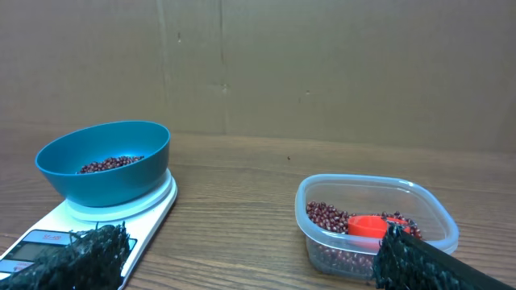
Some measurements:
how far ahead of the gripper tips is the scale at (x=48, y=238) along its axis
[cm]
Answer: 16.4 cm more.
find the forward offset of the bowl at (x=105, y=163) from the fingertips along the approach axis
[cm]
Answer: About 28.1 cm along the axis.
Is the bowl at (x=105, y=163) located on the left relative to the gripper in this image?
Answer: yes
Lateral shift needed to align the end effector with the scale at (x=48, y=238) (cm)?
Answer: It's 25.1 cm to the left.
